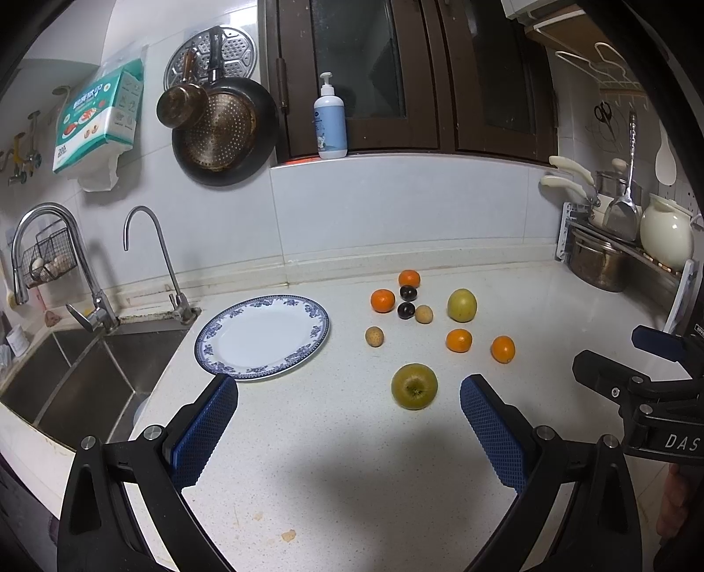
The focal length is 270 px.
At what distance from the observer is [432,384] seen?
0.257m

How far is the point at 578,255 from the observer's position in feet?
1.585

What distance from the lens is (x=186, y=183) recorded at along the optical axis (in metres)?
0.457

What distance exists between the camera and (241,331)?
0.421 metres

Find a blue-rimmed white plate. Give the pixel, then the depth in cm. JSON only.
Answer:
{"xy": [229, 354], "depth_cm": 37.1}

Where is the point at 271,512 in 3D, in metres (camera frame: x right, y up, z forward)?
(-0.068, -0.187, 0.175)

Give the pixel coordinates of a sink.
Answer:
[88,374]

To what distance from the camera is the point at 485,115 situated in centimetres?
48.5

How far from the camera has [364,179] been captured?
49.7 centimetres

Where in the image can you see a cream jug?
(667, 231)

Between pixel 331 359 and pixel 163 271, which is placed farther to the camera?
pixel 163 271

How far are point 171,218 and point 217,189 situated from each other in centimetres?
13.3

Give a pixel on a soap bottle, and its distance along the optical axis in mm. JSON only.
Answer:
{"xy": [330, 119], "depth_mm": 436}

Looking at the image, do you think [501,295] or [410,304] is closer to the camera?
[410,304]

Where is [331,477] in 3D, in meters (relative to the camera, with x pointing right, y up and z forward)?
(-0.017, -0.163, 0.208)

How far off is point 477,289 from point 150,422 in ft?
1.929

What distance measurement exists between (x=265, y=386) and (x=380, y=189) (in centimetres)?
41.5

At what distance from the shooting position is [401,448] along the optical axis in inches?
9.08

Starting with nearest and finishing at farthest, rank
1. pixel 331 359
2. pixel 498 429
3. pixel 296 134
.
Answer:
pixel 498 429 → pixel 331 359 → pixel 296 134

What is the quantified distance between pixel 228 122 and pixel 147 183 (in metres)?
0.249

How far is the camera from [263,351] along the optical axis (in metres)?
0.374
